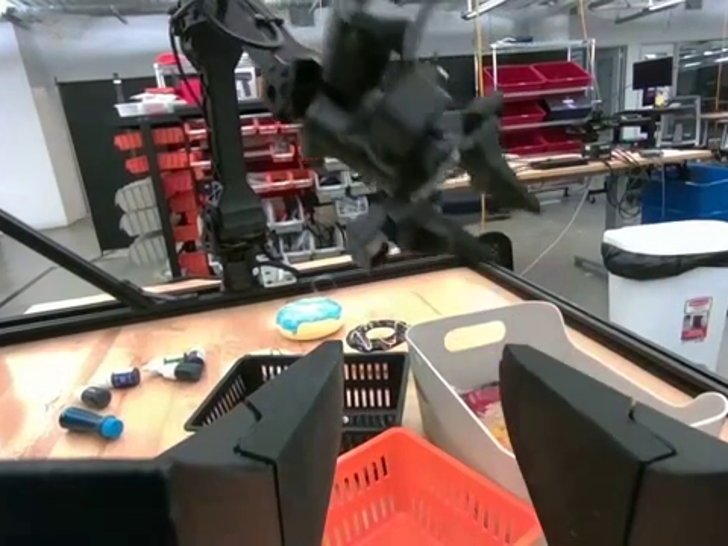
Q: Guess how far the orange basket at pixel <411, 499> is from the lens.
A) 0.14 m
B) 0.60 m
C) 0.30 m
D) 0.07 m
A: C
Q: In the eye-in-hand camera, how far vertically is the orange basket at pixel <411, 499> from the gripper's approach line?
A) down by 0.17 m
B) up by 0.17 m
A: A
